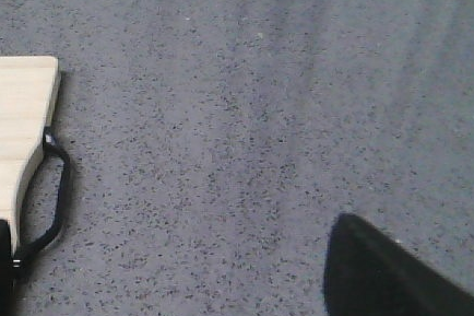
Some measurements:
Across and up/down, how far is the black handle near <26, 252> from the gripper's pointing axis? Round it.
Left 3 inches / down 4 inches

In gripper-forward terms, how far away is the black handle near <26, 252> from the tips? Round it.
6 inches

